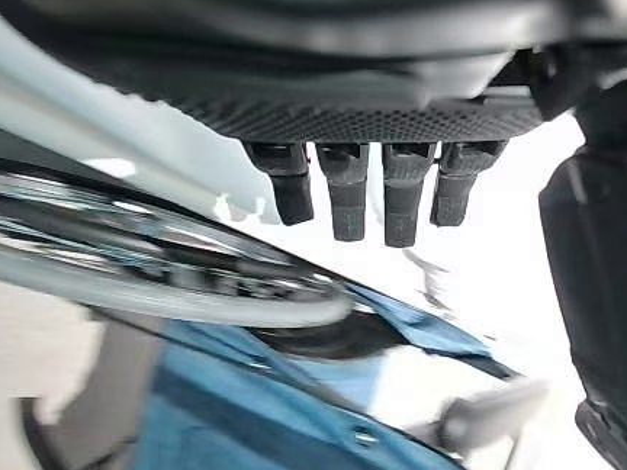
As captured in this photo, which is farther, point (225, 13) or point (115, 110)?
point (115, 110)

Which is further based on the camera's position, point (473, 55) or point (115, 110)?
point (115, 110)

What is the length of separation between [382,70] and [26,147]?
0.182 metres

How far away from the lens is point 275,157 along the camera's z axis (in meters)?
0.134

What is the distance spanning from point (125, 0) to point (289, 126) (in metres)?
0.034

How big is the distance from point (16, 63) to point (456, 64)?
18.4 cm

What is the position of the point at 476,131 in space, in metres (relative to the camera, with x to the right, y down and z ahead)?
(0.031, -0.020, 0.082)

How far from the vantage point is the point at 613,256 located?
0.212 ft

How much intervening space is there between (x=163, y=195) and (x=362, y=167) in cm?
14.0

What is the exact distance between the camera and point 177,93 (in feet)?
0.227

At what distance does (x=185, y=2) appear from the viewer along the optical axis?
5.5cm

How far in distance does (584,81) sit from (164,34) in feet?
0.184

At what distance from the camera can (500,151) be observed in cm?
11.5

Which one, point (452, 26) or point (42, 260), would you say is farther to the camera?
point (42, 260)

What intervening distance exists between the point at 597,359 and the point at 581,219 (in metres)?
0.031

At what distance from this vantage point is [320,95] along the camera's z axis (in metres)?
0.072

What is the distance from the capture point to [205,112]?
76 millimetres

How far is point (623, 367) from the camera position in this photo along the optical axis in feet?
0.235

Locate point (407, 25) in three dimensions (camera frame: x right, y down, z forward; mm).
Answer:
(12, -25, 56)

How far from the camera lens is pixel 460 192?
5.82 inches

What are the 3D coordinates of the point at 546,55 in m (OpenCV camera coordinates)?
(0.034, -0.026, 0.064)
